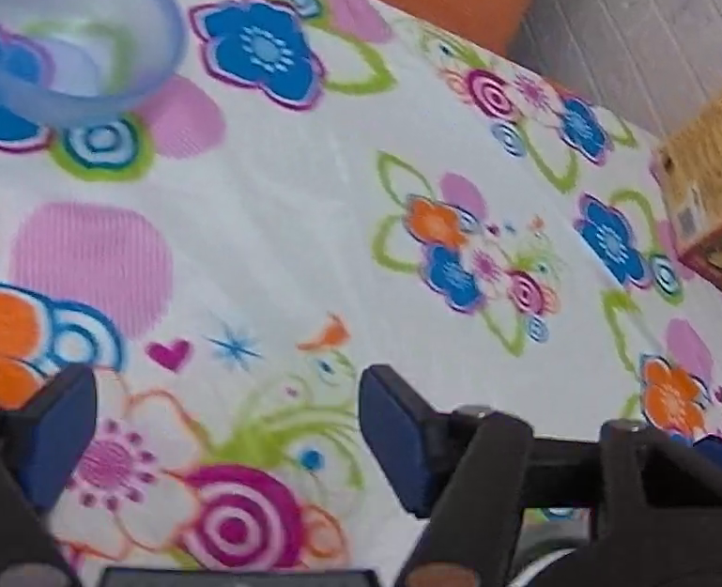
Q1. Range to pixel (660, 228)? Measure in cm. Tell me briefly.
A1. Roughly 55 centimeters from the viewpoint.

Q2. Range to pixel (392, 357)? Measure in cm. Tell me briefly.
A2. Roughly 33 centimeters from the viewpoint.

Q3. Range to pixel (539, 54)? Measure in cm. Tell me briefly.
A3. Roughly 108 centimeters from the viewpoint.

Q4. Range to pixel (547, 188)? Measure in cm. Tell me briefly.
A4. Roughly 47 centimeters from the viewpoint.

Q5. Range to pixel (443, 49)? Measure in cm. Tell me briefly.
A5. Roughly 48 centimeters from the viewpoint.

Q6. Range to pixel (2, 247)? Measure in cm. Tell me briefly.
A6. Roughly 24 centimeters from the viewpoint.

